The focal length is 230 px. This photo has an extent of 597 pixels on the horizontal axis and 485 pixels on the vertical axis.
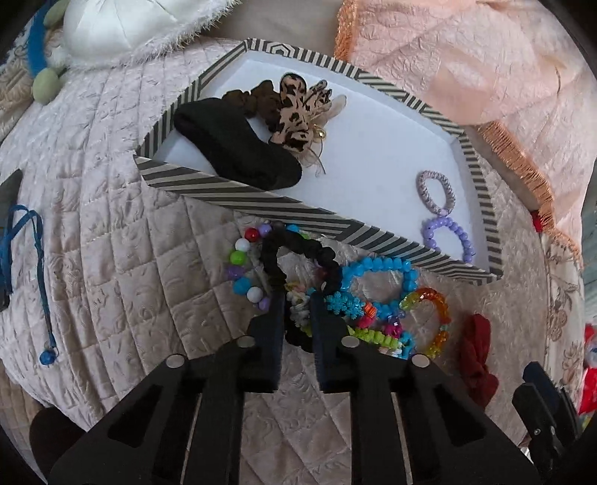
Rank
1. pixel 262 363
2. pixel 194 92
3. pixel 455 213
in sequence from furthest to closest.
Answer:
pixel 455 213
pixel 194 92
pixel 262 363

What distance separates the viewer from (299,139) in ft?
0.451

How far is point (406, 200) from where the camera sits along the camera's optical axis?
0.197 m

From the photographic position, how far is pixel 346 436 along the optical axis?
11.2 centimetres

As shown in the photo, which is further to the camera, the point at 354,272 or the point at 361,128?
the point at 361,128

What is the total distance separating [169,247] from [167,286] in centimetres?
2.6

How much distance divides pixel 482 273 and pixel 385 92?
0.801 ft

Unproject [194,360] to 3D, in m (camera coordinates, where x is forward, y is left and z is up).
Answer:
(0.070, 0.037, -0.042)

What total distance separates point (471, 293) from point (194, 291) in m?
0.252

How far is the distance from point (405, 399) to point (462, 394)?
0.020 metres

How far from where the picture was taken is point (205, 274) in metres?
0.134

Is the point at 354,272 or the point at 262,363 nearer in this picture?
the point at 262,363

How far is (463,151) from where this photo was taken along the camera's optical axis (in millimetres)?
244

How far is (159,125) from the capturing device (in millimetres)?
125

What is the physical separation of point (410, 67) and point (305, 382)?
1.385 feet

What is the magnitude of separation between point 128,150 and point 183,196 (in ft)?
0.266

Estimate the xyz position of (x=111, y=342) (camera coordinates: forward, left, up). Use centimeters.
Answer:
(9.9, 11.5, -6.1)

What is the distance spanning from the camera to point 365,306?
0.440ft

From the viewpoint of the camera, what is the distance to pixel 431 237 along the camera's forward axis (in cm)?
18.2

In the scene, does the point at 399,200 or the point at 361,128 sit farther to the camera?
the point at 361,128

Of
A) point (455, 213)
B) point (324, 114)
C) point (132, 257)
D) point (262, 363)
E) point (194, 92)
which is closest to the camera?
point (262, 363)

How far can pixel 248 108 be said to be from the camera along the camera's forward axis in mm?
165

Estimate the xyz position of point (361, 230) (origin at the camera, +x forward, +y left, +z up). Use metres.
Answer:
(0.138, -0.041, 0.009)
